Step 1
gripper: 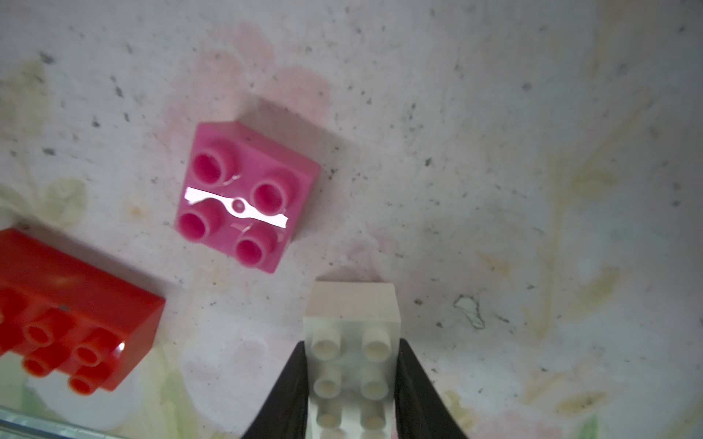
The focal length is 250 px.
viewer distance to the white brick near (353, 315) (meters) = 0.080
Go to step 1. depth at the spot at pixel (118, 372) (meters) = 0.093
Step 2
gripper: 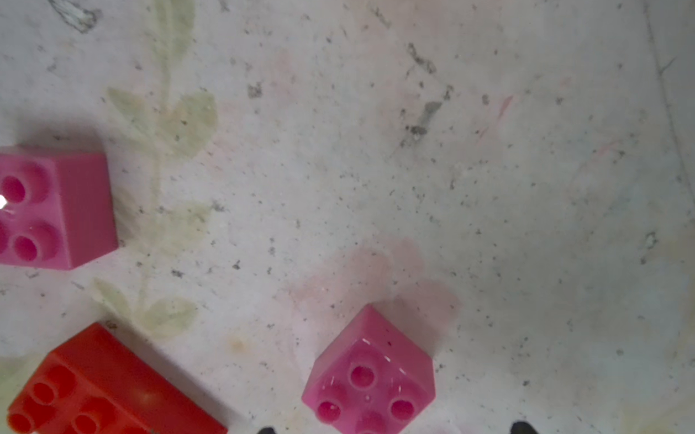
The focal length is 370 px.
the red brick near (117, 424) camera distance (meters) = 0.134
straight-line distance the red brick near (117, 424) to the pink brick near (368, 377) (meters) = 0.090
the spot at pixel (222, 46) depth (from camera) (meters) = 0.119
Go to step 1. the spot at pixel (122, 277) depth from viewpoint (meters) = 0.102
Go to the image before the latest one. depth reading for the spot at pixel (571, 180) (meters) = 0.081
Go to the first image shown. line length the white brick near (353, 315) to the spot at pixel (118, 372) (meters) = 0.094
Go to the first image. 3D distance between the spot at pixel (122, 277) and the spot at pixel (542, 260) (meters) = 0.166
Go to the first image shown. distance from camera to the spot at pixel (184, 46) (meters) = 0.074
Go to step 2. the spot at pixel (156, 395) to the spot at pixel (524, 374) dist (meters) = 0.135
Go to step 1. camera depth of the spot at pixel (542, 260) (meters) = 0.091
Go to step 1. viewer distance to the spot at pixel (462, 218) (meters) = 0.087
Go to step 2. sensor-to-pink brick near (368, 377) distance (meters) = 0.113
